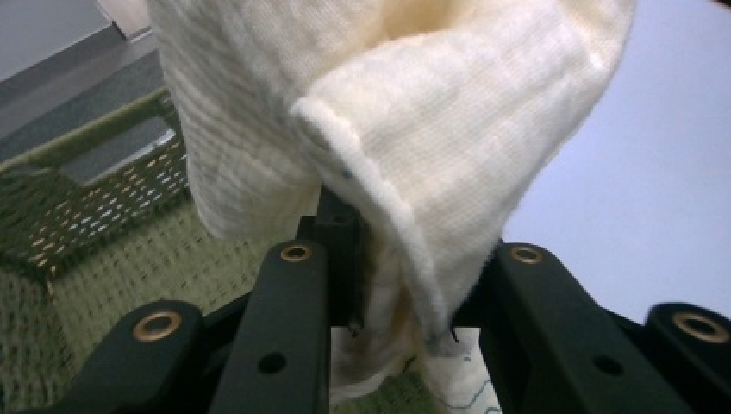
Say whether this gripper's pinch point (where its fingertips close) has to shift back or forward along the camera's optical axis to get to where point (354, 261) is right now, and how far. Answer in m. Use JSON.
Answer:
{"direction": "back", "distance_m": 0.030}

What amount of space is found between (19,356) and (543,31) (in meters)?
0.35

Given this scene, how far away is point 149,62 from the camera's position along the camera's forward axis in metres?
1.36

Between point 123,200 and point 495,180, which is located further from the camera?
point 123,200

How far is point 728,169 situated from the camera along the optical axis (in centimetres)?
33.9

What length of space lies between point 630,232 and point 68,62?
1.74 metres

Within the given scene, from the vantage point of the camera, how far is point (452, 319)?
8.6 centimetres

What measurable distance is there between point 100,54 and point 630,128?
168.1 cm

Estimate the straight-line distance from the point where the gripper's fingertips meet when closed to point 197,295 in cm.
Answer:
26.3

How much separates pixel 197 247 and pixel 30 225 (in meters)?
0.12

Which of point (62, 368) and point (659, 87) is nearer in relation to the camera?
point (62, 368)

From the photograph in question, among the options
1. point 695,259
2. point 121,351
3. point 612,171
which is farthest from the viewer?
point 612,171

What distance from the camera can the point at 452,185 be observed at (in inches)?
2.75

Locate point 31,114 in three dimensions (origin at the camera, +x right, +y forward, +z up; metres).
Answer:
(-1.161, 1.292, 0.322)

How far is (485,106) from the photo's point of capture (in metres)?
0.07

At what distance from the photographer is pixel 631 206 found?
332 millimetres

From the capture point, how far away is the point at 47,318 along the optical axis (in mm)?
301

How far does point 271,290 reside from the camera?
6.6 centimetres

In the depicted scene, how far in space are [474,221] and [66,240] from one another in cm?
37.3

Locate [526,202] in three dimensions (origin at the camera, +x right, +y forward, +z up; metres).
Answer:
(0.146, 0.340, 0.004)

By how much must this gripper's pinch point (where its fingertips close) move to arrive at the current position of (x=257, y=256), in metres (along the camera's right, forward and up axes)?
(-0.104, 0.215, -0.041)

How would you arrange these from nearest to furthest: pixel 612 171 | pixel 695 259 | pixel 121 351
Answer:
pixel 121 351 → pixel 695 259 → pixel 612 171

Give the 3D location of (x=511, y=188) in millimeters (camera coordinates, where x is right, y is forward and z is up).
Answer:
(29, 75, 4)

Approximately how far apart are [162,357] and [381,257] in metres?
0.05

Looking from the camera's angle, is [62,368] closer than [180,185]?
Yes

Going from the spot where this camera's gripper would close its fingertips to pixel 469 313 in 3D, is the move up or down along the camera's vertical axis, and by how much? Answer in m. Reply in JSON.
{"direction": "down", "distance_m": 0.022}

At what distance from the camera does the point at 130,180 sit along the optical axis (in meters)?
0.31
